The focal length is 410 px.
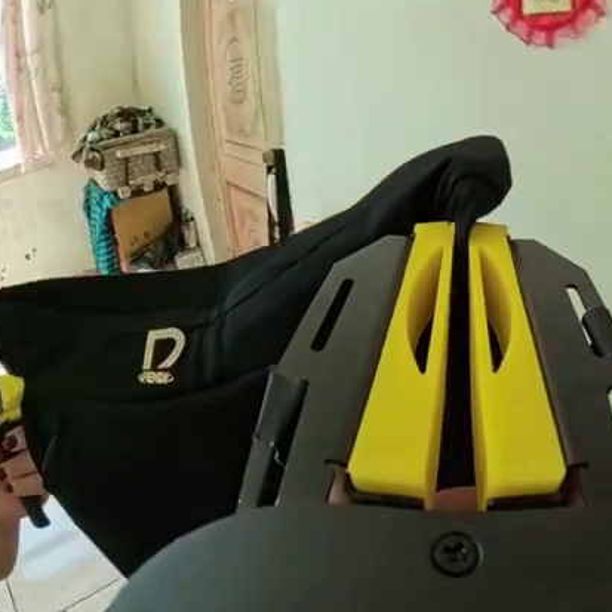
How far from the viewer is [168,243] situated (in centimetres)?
326.5

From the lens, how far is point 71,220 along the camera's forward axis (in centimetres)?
321.0

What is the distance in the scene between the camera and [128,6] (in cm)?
274.4

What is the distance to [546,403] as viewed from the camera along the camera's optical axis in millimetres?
64

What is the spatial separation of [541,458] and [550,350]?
0.023m

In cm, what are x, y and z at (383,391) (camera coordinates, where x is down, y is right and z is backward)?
(1.6, 1.3, -7.5)

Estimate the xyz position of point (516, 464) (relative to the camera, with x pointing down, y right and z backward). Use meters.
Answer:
(0.027, 0.032, -0.059)

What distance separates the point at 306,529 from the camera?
55 mm

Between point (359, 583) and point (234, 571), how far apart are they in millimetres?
17

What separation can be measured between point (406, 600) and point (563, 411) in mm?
41

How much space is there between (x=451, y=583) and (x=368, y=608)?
11 mm

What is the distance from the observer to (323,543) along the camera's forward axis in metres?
0.054

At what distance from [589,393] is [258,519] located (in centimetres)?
5.9

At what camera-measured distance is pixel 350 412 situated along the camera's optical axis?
0.073 meters

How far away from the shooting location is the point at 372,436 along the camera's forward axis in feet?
0.227

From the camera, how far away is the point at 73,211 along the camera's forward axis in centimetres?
319.3

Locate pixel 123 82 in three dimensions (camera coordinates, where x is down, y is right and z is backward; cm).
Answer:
(-169.6, -161.3, -304.8)
